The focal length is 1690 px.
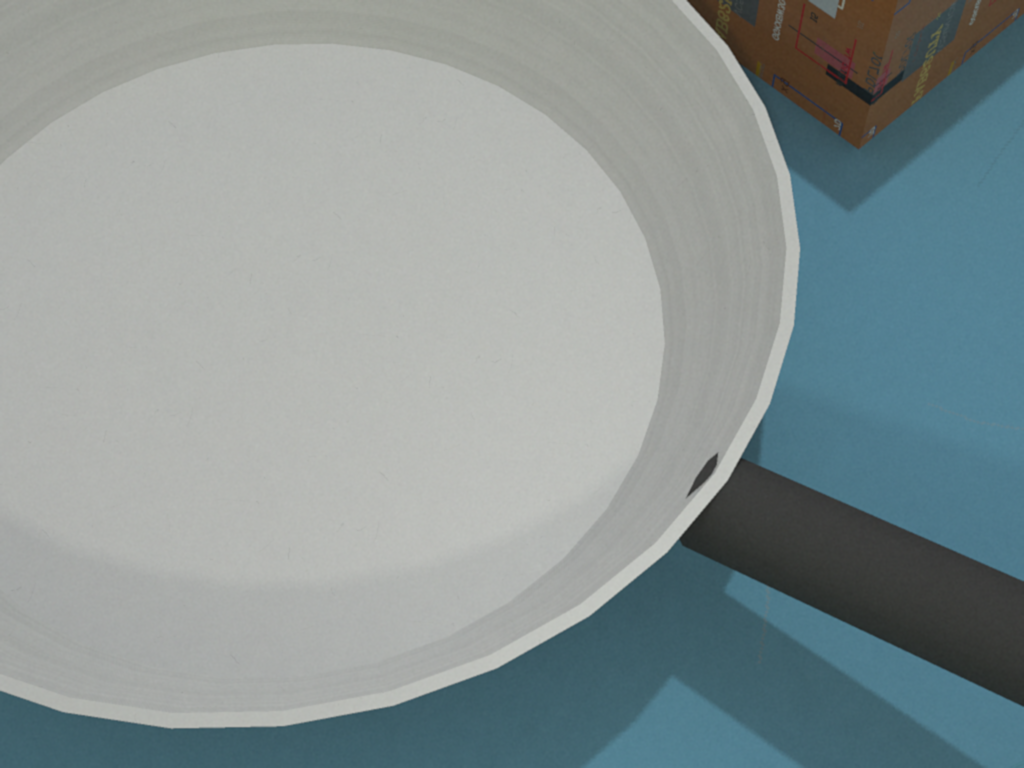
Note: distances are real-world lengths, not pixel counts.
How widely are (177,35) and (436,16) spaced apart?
0.07 meters

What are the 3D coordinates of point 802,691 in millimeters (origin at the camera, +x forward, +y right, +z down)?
(367, 63, 67)

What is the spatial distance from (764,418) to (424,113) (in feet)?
0.41

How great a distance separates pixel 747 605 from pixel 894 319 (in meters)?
0.09

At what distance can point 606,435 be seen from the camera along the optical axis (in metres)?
0.40

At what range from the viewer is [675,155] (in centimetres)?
41.9

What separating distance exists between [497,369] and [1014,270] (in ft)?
0.44

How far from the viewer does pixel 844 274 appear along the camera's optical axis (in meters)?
0.43

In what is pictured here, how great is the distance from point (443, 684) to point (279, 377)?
112mm

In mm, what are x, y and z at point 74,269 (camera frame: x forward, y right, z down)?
(423, -110, -29)

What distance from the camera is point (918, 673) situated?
369 mm

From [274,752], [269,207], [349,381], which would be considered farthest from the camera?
[269,207]

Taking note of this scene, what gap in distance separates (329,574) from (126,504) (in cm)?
5.1

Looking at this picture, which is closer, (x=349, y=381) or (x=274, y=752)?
(x=274, y=752)

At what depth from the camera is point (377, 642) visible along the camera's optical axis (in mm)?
369

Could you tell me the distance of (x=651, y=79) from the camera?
42.3 cm

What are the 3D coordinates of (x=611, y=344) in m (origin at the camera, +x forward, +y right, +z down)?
(0.411, 0.024, -0.010)

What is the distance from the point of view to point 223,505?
38.7cm

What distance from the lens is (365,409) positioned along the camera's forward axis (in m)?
0.40

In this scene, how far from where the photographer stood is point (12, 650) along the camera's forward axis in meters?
0.34

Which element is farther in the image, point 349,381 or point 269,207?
point 269,207

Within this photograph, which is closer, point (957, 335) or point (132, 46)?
point (957, 335)

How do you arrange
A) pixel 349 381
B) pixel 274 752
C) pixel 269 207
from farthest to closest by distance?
pixel 269 207
pixel 349 381
pixel 274 752
